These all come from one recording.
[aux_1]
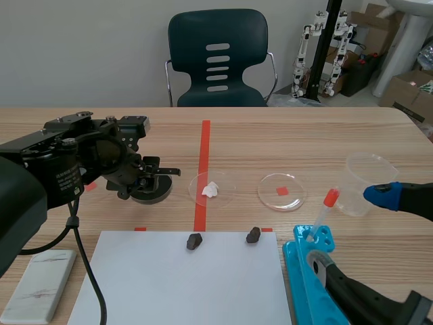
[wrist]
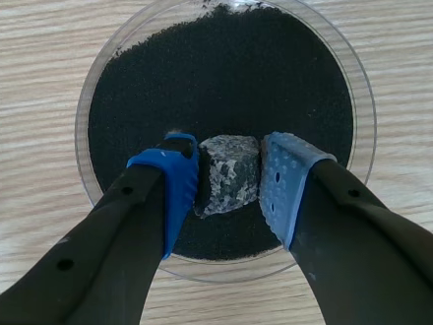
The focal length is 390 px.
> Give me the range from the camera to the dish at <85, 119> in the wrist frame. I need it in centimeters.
Roughly 12.6 centimeters
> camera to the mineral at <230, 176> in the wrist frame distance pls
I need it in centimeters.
Roughly 14.2 centimeters
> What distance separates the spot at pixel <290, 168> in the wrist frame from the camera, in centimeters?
Roughly 12.4 centimeters
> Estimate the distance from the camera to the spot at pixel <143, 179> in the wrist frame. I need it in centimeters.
Roughly 10.8 centimeters
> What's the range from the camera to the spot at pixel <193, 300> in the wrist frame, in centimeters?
Roughly 14.4 centimeters
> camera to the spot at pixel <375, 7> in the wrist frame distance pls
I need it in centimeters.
Roughly 13.1 centimeters
